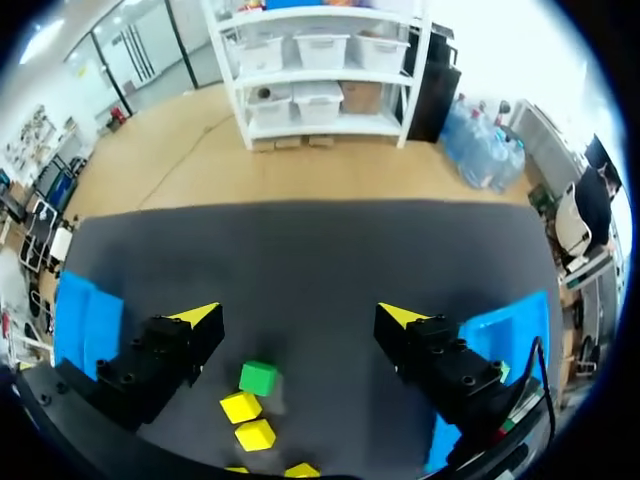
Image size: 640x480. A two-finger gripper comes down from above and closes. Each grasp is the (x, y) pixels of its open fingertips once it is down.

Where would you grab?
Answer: [[239, 369], [286, 382]]

